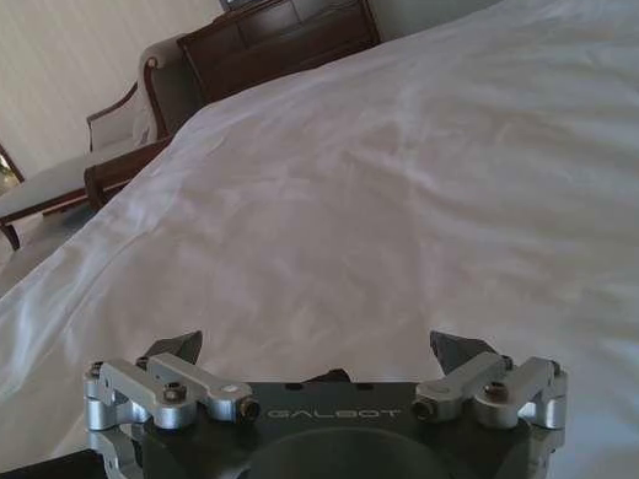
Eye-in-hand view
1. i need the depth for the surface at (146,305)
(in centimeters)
The distance from the camera to the surface at (146,305) is 51.0 cm.
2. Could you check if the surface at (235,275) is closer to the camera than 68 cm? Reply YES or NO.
YES.
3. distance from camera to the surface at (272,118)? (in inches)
In camera coordinates, the surface at (272,118) has a depth of 40.2 in.
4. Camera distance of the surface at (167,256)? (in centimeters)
The surface at (167,256) lies at roughly 59.1 cm from the camera.
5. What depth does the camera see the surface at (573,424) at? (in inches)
Seen from the camera, the surface at (573,424) lies at a depth of 9.6 in.
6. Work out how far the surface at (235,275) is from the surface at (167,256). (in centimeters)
The distance from the surface at (235,275) to the surface at (167,256) is 13.6 cm.
